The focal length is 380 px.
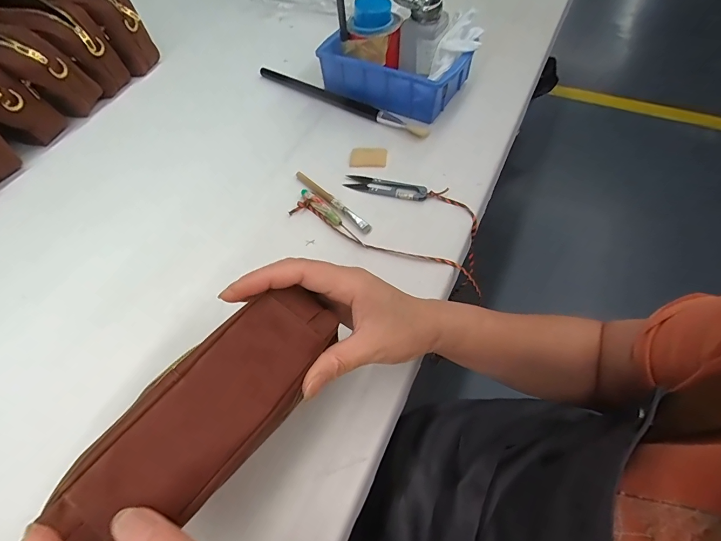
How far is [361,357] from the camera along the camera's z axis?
246mm

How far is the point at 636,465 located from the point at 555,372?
0.319ft

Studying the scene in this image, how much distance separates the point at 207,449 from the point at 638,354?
12.20 inches

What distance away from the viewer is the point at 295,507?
12.12 inches

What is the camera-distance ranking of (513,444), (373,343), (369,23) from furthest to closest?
1. (369,23)
2. (513,444)
3. (373,343)

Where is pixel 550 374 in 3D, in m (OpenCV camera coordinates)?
(0.163, 0.089, 0.323)

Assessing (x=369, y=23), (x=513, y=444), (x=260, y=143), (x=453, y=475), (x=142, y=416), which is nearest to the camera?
(x=142, y=416)

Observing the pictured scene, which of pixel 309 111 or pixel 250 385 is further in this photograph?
pixel 309 111

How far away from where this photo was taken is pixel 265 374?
23.0 cm

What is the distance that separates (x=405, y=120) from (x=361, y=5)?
0.174 meters

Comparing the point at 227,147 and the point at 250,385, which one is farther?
the point at 227,147

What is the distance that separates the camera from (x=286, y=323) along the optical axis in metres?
0.236

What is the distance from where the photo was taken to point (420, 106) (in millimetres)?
527

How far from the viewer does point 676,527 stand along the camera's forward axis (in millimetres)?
206

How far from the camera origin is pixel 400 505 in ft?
1.521

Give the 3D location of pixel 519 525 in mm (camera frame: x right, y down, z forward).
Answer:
(126, 201, 297)

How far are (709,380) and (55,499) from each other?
36.4cm

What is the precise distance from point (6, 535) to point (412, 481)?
1.389 feet

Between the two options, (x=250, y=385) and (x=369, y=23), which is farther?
(x=369, y=23)

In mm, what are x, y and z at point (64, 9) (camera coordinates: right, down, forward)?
(-407, -359, 518)

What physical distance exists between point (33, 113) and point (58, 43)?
0.103 m

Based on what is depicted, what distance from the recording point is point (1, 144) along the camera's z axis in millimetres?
484

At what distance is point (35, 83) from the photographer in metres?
0.509
